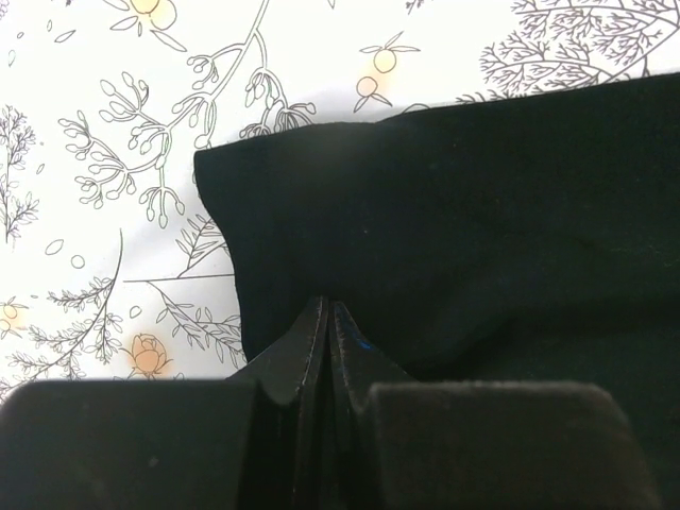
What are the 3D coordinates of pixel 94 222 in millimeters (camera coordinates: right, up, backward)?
(-93, 14, -161)

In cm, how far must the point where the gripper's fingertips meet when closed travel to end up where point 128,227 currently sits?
8.3

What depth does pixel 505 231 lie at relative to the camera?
0.131 metres

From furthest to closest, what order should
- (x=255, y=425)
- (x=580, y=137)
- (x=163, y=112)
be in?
(x=163, y=112), (x=580, y=137), (x=255, y=425)

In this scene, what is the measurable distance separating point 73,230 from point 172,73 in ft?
0.247

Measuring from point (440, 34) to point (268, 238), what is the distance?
0.084 m

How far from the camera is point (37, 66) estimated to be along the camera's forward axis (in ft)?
0.478

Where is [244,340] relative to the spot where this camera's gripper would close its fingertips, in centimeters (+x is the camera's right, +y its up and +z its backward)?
(-3.3, -1.4, -1.4)

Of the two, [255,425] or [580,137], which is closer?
[255,425]

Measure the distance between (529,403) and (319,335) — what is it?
0.077 meters

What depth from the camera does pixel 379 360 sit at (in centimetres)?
9.0

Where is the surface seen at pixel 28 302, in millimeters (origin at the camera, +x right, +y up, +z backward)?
(-133, -19, -180)

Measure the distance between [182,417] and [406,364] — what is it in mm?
125

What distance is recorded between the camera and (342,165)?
5.28 inches

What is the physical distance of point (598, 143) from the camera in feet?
0.390

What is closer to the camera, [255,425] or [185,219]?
[255,425]

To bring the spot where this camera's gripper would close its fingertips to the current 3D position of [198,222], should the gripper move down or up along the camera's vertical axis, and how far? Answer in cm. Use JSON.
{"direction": "up", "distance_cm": 3.1}

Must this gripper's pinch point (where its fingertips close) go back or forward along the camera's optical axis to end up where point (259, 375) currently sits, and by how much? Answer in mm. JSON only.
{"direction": "back", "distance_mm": 68}

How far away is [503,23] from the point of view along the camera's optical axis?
0.116 metres

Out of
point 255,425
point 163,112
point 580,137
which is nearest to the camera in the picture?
point 255,425

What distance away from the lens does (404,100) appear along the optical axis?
0.127 m

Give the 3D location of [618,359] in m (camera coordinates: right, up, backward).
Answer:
(0.093, -0.033, -0.133)

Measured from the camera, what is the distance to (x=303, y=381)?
0.077 m

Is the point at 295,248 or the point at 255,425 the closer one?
the point at 255,425

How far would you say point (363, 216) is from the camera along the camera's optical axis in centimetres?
13.8

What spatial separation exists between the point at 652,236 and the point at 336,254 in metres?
0.096

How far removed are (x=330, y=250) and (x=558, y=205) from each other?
72 mm
